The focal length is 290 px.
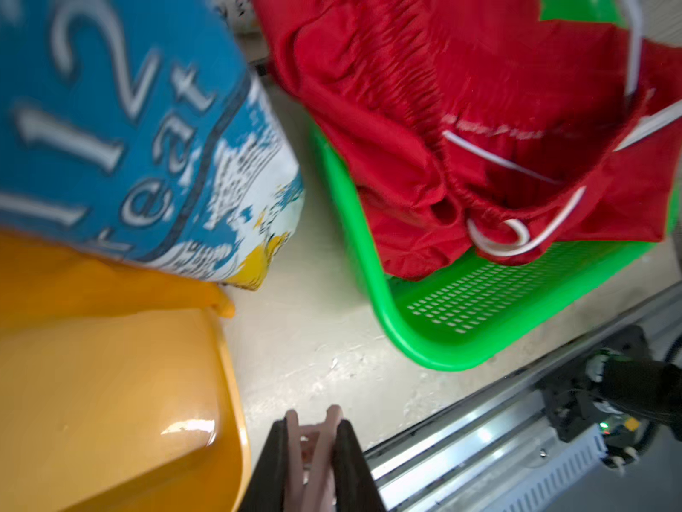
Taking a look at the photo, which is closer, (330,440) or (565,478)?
(330,440)

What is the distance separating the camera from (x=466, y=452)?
312 mm

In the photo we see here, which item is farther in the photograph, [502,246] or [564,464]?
[564,464]

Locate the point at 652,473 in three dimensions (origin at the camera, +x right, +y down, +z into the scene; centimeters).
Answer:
(40.1, 26.3, 42.0)

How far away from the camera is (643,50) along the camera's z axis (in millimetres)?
229

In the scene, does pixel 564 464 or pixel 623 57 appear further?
pixel 564 464

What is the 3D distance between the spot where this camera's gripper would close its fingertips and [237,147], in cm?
8.6

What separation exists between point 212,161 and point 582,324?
0.473m

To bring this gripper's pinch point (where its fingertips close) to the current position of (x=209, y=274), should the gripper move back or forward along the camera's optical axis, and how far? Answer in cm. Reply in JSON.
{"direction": "forward", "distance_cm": 3.4}

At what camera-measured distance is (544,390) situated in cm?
34.5

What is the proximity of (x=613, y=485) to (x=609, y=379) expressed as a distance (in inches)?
6.08

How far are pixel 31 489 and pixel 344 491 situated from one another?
0.267m

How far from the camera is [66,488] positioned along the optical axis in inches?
7.52

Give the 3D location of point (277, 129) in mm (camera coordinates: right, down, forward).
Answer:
(-26, -48, 114)

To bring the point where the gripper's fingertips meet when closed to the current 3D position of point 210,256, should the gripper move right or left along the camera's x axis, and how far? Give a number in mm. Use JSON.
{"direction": "left", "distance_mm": 47}

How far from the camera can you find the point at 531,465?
0.343m

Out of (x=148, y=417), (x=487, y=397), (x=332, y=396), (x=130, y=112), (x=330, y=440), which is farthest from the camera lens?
(x=487, y=397)

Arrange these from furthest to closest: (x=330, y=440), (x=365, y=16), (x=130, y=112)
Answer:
(x=365, y=16)
(x=330, y=440)
(x=130, y=112)

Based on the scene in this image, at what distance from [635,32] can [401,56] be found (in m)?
0.193

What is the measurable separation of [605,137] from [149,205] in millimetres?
301

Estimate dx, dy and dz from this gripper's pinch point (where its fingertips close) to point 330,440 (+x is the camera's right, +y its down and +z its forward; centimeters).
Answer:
(0.5, 1.1, 0.3)

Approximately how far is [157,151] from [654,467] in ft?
2.092

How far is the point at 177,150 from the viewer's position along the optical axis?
0.232 feet

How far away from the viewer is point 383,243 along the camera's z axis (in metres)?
0.229

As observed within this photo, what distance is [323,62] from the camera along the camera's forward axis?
0.497 feet

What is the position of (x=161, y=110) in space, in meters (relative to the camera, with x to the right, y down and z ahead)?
(-0.041, -0.031, 0.061)

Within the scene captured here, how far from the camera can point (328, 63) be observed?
15.3 cm
